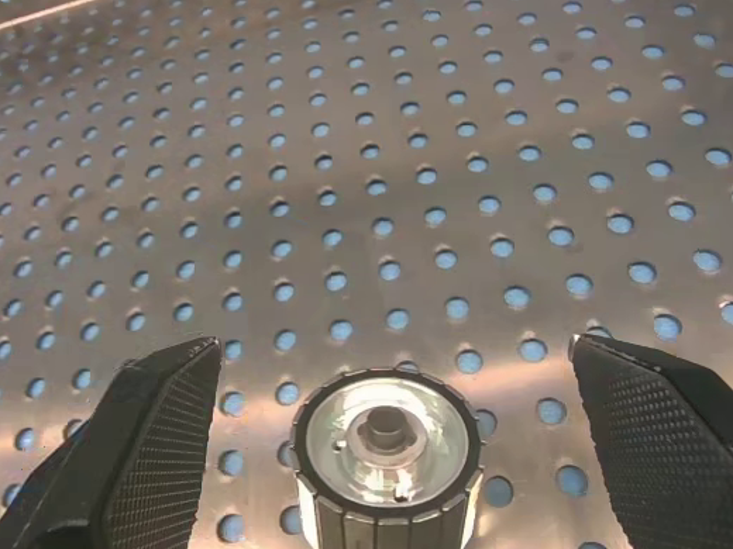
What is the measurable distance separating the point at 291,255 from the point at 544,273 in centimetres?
9.1

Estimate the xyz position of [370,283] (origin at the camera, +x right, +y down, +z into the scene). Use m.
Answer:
(0.001, 0.003, 0.199)

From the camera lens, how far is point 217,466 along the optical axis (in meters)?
0.170

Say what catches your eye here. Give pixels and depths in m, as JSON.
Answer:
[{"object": "roller", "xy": [384, 466], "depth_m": 0.125}]

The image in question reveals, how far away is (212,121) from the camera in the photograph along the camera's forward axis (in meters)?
0.258

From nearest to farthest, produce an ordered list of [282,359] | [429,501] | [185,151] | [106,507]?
[106,507] < [429,501] < [282,359] < [185,151]

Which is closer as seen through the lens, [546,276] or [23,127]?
[546,276]

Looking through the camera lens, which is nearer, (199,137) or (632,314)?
(632,314)

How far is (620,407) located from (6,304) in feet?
0.751

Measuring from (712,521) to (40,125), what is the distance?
31.8 cm

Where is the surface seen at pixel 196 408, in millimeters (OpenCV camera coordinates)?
(-27, 21, 86)

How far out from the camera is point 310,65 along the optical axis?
0.876 ft

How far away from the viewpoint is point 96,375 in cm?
19.5

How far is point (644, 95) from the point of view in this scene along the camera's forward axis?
0.741ft

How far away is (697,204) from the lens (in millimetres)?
197

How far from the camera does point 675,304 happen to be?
18.0 centimetres

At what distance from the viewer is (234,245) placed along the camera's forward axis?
0.216 meters

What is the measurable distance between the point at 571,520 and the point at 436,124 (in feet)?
0.509
